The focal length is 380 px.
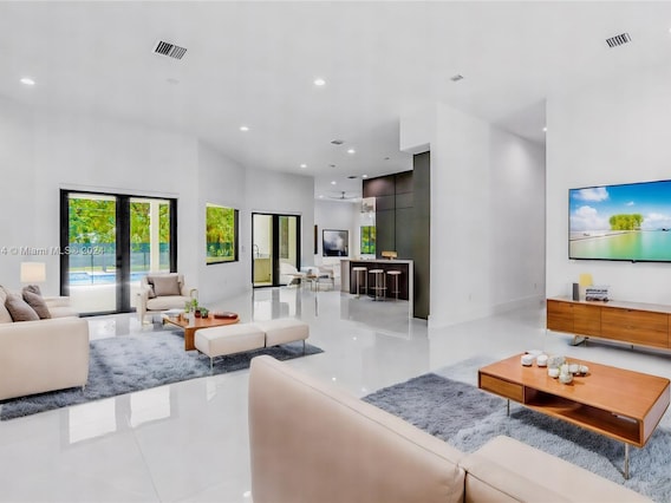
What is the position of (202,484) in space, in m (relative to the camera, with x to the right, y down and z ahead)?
(-0.73, 1.28, 2.05)

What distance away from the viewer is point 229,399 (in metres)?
3.14

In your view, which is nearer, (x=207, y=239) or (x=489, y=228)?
(x=489, y=228)

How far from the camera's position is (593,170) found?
16.7 feet

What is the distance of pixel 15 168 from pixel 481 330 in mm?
7385

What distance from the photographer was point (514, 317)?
6.70m

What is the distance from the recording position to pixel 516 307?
24.6ft

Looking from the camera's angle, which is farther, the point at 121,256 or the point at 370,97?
the point at 121,256

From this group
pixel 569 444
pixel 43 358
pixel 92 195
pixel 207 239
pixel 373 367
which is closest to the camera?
pixel 569 444

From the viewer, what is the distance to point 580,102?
5232 millimetres

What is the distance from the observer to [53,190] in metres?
5.97

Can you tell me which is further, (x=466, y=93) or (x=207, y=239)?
(x=207, y=239)

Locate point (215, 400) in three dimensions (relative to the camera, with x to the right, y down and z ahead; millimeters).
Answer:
(-999, 1245, 3118)

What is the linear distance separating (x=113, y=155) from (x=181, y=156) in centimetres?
118

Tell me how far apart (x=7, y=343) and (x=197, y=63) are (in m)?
3.48

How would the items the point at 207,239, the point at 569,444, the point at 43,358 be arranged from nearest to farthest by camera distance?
the point at 569,444 → the point at 43,358 → the point at 207,239

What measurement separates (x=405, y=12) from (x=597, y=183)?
3.50 m

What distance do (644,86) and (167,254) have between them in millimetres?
7908

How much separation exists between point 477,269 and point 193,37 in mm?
5459

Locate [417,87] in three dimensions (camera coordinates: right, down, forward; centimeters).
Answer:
(115, -229, 528)

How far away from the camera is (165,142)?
7.14m

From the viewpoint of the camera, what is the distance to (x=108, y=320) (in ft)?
20.3

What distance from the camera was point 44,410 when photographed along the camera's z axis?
2875 millimetres
